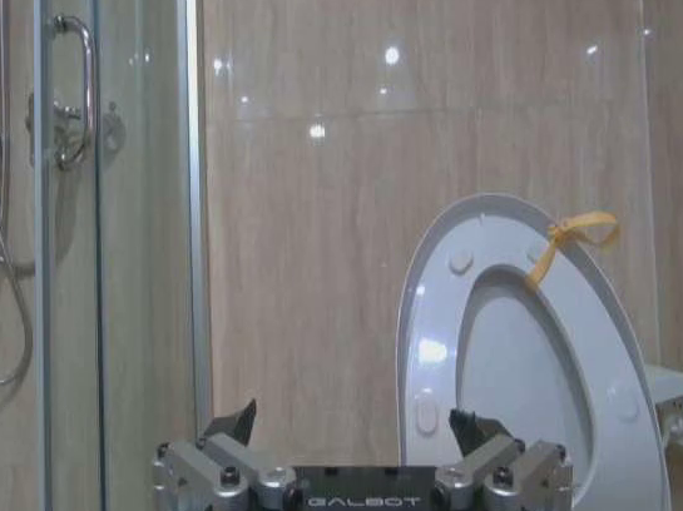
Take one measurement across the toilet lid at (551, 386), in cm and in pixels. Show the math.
True size ≈ 37.6 cm
Endpoints: (398, 397), (645, 380)
Apparent size = √((645 − 398)² + (397 − 380)²) = 248 px
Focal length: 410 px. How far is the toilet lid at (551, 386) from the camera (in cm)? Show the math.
Depth = focal length × true size / apparent size = 410 × 37.6 / 248 = 62.2 cm
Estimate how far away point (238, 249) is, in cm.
100.3
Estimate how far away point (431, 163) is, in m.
0.996
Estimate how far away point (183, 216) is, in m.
0.943
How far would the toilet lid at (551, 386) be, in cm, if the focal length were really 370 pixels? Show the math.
Depth = focal length × true size / apparent size = 370 × 37.6 / 248 = 56.1 cm
